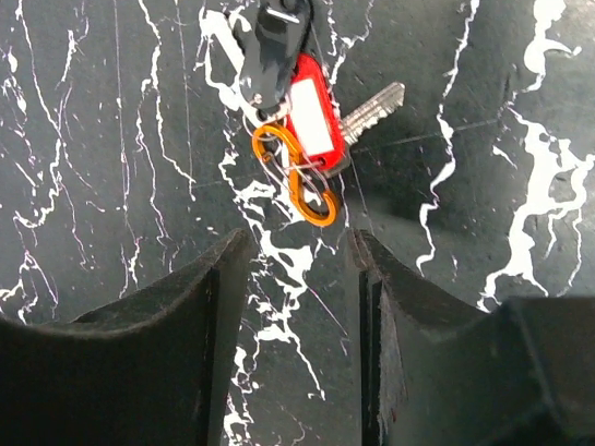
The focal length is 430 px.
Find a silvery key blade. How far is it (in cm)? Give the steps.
Pixel: (382, 105)
Opposite edges: (343, 135), (404, 86)
Apparent size = √((404 - 343)² + (135 - 86)²) = 78 px
Physical size ≈ 3.1 cm
Depth = focal length · physical size / apparent size = 430 · 3.1 / 78 = 17.1 cm
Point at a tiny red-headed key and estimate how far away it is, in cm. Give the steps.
Pixel: (312, 121)
Opposite edges: (295, 69), (328, 171)
Apparent size = √((328 - 295)² + (171 - 69)²) = 107 px
Physical size ≈ 4.3 cm
Depth = focal length · physical size / apparent size = 430 · 4.3 / 107 = 17.3 cm
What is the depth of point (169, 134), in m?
0.21
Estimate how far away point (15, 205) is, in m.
0.27
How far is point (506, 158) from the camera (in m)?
0.16
